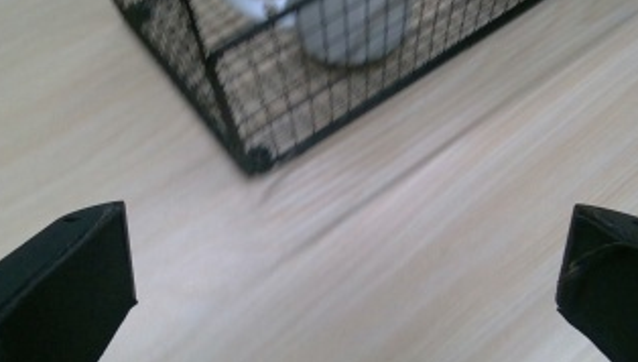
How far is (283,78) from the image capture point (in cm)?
28.3

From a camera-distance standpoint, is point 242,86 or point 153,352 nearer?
point 153,352

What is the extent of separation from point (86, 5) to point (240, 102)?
190 mm

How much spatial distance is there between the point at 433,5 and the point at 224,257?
23.6 centimetres

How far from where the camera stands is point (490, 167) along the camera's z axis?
0.846ft

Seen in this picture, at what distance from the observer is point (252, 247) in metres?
0.243

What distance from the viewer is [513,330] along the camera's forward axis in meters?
0.210

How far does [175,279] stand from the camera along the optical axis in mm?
236

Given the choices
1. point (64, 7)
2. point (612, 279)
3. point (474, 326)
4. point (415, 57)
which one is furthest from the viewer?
point (64, 7)

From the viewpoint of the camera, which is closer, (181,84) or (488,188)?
(488,188)

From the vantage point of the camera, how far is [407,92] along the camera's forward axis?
29.1 centimetres

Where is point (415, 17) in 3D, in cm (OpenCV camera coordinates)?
(6.9, -11.7, 32.3)

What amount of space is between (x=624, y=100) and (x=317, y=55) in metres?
0.192

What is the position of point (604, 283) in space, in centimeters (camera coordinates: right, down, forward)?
(5.0, 1.8, 7.9)

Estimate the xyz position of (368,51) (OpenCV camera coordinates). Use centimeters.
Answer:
(3.2, -8.4, 29.2)

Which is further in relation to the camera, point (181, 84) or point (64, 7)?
point (64, 7)

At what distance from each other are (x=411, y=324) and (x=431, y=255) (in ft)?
0.126

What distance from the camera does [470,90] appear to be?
28.8 centimetres

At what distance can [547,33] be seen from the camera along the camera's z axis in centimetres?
30.9

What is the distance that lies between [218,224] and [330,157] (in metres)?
0.078

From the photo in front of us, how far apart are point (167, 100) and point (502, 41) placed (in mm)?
234

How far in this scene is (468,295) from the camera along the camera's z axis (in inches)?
8.68

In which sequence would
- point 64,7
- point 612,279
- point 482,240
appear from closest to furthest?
point 612,279 < point 482,240 < point 64,7
